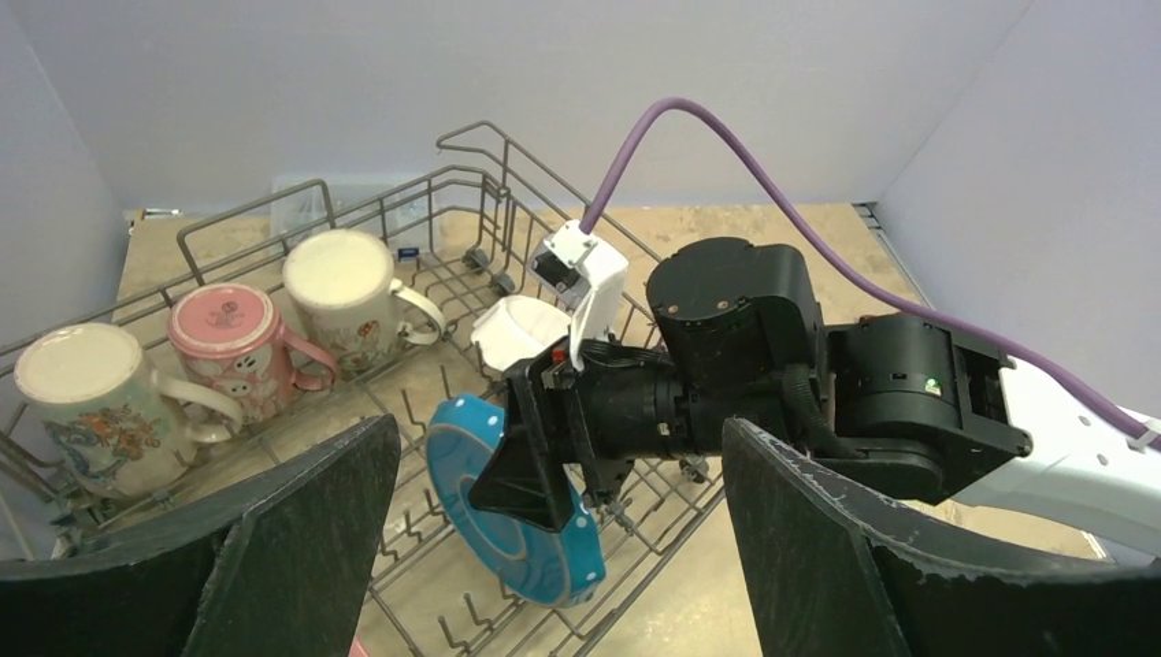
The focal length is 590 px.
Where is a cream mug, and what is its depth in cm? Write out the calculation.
Position in the image: (126, 437)
Edge pixels: (68, 327), (182, 473)
Size in the image = sqrt((182 - 68)^2 + (473 - 327)^2) = 185 px
Physical size: about 15.6 cm
Depth = focal length * physical size / size in the image = 590 * 15.6 / 185 = 49.8 cm
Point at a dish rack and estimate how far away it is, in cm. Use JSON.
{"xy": [441, 609], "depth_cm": 53.8}
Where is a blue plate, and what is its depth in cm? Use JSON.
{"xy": [545, 564], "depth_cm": 44.1}
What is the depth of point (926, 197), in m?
1.009
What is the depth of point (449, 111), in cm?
74.5
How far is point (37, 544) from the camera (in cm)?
48.0
